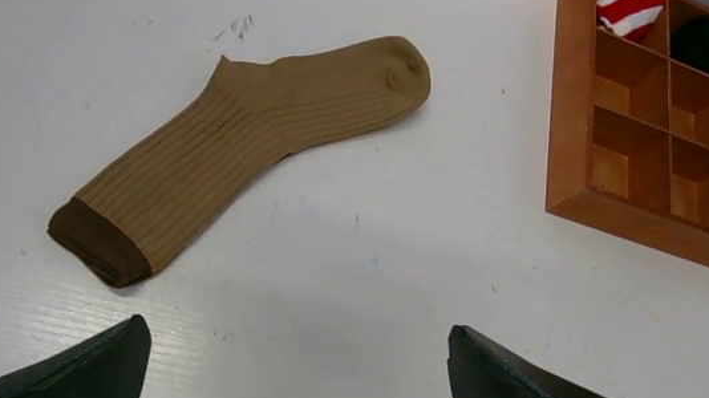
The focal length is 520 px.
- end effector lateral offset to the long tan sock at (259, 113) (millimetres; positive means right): -42
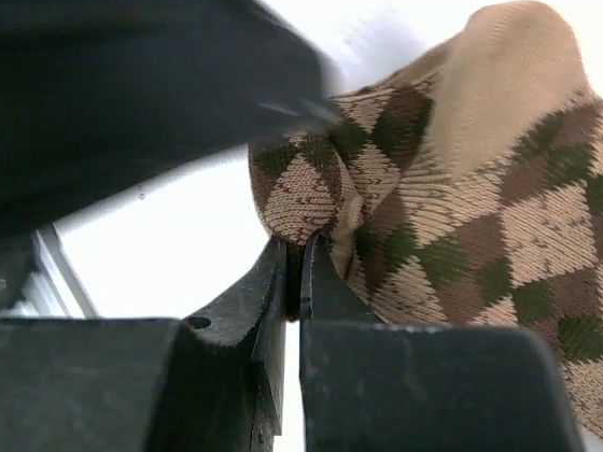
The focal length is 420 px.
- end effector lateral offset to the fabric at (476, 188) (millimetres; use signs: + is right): +53
